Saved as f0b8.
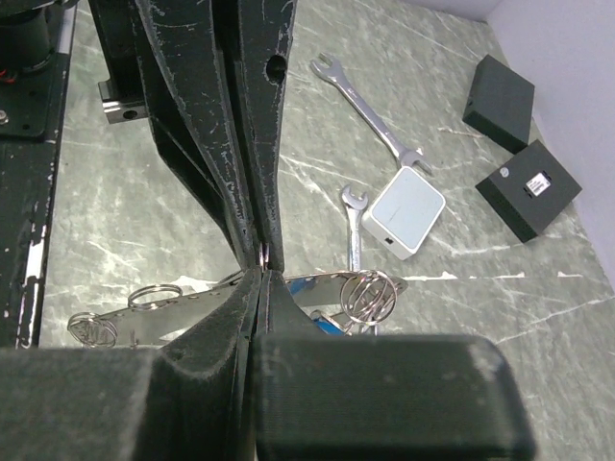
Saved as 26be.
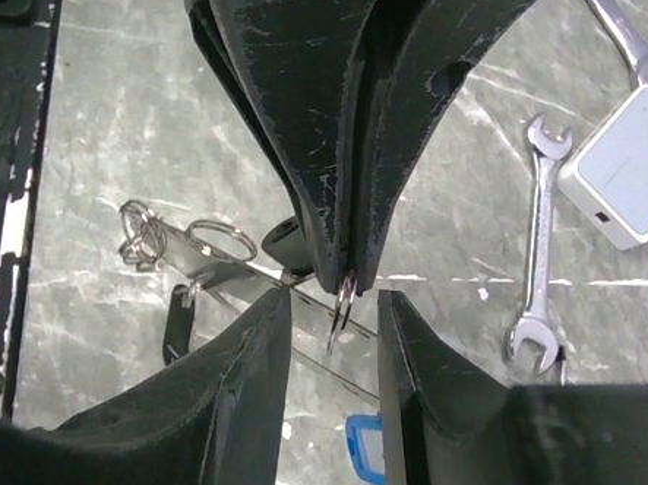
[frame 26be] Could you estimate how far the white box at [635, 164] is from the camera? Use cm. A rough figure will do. 41
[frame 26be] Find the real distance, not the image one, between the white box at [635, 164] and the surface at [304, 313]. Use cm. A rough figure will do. 24
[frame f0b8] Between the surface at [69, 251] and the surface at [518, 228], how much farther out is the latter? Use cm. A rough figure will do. 23
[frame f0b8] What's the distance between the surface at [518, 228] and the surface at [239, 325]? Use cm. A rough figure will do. 57
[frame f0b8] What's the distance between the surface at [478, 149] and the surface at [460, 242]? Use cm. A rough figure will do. 18
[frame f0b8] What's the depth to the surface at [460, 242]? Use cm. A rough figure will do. 53
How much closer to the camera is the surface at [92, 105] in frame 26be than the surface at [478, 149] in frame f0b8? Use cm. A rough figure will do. 27
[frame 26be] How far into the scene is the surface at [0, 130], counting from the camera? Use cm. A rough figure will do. 35
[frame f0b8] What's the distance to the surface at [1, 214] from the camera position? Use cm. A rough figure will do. 34
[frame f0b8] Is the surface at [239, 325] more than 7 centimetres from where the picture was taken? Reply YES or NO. YES
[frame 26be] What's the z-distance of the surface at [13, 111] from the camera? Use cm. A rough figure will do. 35
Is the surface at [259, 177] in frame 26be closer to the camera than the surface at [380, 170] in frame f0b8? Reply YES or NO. YES
